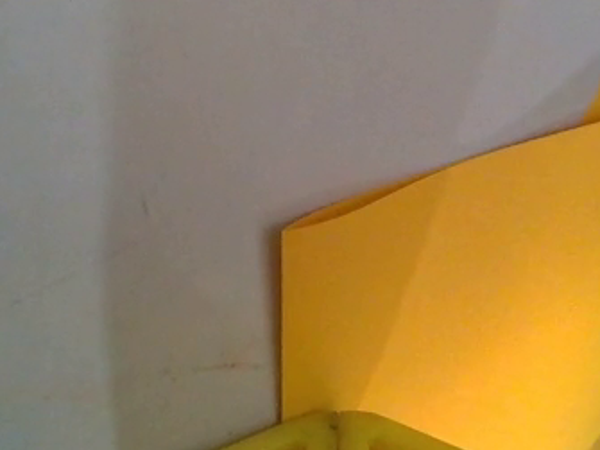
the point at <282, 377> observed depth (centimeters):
9
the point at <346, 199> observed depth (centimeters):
9
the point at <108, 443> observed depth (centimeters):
7
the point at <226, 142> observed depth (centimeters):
7
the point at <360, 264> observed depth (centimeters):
9
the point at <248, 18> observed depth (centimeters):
7
